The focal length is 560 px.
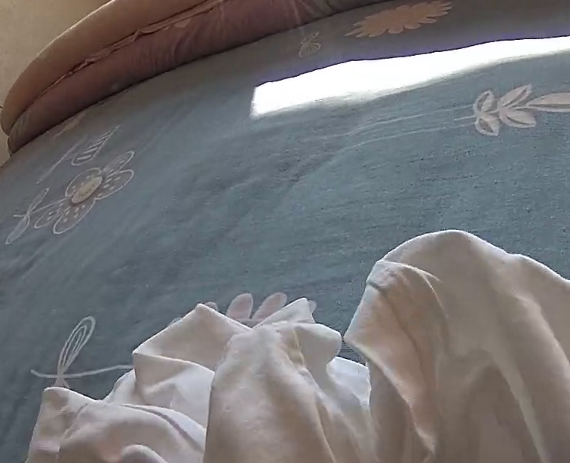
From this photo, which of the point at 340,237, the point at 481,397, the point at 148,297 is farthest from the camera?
the point at 148,297

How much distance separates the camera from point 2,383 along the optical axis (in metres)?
0.434

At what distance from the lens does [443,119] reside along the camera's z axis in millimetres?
451

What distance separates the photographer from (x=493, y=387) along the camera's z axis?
4.68 inches

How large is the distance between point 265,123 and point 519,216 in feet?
1.147

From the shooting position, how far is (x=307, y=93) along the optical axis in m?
0.628

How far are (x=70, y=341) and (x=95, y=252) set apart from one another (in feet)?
0.420

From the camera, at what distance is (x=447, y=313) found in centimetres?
13.0

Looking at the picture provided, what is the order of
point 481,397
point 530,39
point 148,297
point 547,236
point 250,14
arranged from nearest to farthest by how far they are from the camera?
point 481,397
point 547,236
point 148,297
point 530,39
point 250,14

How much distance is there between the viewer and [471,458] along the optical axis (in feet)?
0.385

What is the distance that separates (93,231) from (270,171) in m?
0.216

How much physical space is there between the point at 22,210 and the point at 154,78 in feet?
1.431

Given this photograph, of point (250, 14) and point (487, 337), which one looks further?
point (250, 14)

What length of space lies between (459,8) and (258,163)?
38.8 cm

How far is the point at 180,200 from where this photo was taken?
0.538m

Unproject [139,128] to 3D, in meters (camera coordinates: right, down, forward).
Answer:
(-0.221, -0.163, 0.839)

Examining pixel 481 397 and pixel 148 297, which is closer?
pixel 481 397

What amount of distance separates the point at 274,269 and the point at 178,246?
12.0 centimetres

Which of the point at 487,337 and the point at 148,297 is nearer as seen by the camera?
the point at 487,337

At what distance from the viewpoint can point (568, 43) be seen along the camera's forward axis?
479 mm

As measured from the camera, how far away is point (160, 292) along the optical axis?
0.425 m

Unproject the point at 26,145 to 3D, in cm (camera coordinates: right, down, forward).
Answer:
(-69.3, -26.0, 140.2)

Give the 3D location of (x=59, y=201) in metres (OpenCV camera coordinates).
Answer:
(-0.317, -0.053, 0.755)
